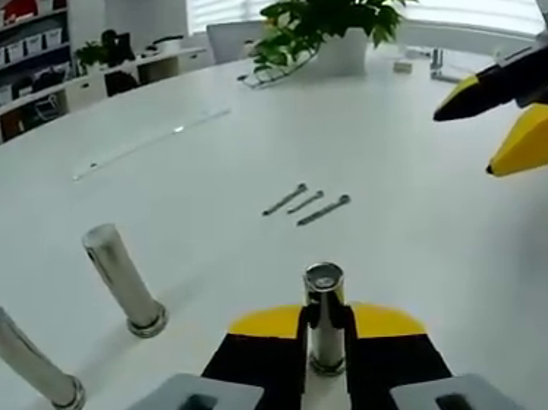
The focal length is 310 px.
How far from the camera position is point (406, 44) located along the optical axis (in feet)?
6.657

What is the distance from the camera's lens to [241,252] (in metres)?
0.214

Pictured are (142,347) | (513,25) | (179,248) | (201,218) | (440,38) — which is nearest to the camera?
(142,347)

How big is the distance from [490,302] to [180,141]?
1.328 feet

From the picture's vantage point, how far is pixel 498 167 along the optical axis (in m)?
0.118

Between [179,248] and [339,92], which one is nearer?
[179,248]

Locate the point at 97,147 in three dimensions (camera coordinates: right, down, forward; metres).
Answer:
(-0.298, -0.086, 0.452)

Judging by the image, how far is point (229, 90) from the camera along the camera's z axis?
0.688m

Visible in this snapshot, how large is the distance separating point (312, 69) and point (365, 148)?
0.543m

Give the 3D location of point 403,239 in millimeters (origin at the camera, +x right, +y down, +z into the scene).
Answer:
(89, 26, 203)

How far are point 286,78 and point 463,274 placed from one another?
702 millimetres

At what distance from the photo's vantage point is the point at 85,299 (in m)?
0.182

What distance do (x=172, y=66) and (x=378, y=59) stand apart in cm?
268.3

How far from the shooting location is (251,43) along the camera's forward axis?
5.144 feet

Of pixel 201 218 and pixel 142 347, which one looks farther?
pixel 201 218

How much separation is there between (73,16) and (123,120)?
16.741 feet

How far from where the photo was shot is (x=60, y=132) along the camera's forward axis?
1.940 ft

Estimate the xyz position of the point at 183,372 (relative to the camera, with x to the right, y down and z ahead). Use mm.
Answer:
(-48, 86, 138)

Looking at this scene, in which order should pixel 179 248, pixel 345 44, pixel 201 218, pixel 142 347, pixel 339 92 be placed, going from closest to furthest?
1. pixel 142 347
2. pixel 179 248
3. pixel 201 218
4. pixel 339 92
5. pixel 345 44

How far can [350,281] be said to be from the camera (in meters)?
0.179

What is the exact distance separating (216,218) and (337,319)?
0.160 m

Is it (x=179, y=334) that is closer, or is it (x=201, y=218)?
(x=179, y=334)

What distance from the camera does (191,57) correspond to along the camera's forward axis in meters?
2.981
